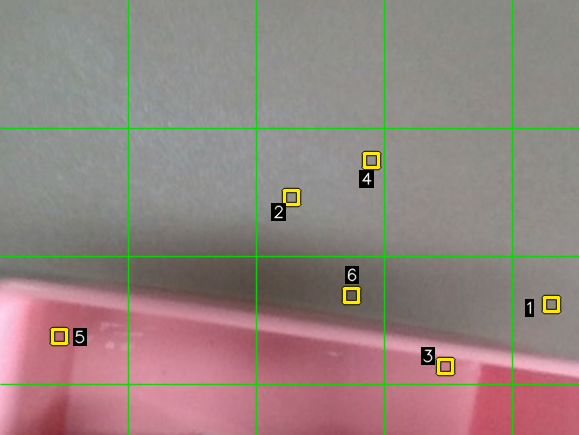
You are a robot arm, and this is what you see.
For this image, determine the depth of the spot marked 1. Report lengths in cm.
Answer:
23
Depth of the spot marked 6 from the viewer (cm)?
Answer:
23
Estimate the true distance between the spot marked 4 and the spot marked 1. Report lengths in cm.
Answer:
7
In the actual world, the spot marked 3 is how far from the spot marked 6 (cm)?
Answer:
4
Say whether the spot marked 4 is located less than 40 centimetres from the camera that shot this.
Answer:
Yes.
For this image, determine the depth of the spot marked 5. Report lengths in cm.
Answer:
20
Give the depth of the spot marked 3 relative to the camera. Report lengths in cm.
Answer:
23
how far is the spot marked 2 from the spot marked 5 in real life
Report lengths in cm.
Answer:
8
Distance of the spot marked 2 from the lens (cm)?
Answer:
22
